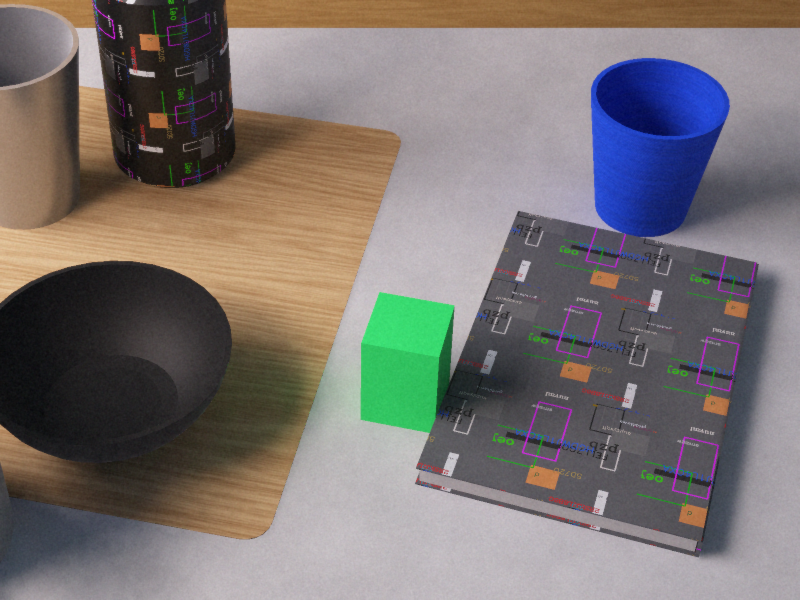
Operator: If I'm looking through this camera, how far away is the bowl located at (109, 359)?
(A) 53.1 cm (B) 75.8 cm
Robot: (B)
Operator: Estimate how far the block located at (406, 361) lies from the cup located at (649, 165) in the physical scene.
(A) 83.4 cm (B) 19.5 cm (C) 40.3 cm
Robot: (B)
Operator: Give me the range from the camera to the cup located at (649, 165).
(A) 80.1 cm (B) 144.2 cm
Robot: (A)
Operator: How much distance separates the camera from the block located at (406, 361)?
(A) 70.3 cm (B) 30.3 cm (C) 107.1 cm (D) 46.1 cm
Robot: (A)
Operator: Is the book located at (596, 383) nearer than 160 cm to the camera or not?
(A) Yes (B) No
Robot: (A)
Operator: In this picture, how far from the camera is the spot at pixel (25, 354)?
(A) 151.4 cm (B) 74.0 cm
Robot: (B)
